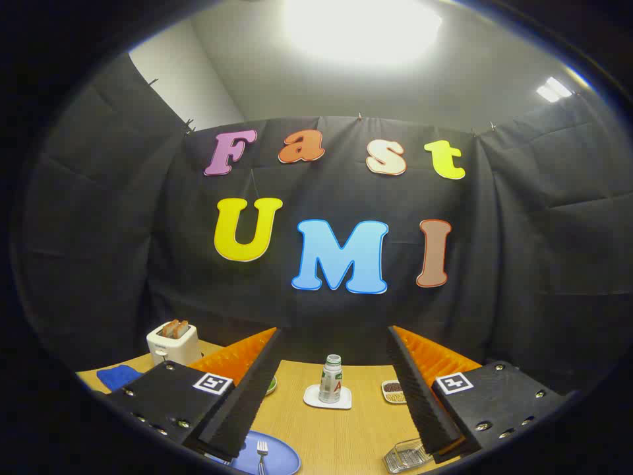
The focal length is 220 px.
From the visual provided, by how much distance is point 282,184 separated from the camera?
60.9 centimetres

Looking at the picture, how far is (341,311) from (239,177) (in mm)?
541

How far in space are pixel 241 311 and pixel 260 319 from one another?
0.206 ft

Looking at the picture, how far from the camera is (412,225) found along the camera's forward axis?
1.778ft

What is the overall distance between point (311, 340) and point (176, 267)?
0.505 metres

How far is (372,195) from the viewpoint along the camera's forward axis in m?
0.568

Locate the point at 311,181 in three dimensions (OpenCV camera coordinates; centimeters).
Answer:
(-1.6, -18.4, 59.8)

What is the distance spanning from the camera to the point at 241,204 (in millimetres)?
613

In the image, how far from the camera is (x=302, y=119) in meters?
0.642

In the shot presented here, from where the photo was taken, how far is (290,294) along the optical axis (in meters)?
0.553

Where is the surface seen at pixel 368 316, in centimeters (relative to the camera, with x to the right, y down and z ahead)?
(13.2, 23.7, 52.0)

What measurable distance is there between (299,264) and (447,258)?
40.9cm

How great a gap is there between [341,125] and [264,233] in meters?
0.461

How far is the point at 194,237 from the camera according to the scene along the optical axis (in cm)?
61.4

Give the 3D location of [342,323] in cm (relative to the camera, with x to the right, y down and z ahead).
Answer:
(6.4, 25.9, 52.4)

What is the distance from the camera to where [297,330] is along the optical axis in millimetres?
535

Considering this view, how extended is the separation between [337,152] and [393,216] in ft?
0.902

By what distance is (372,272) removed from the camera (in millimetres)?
535
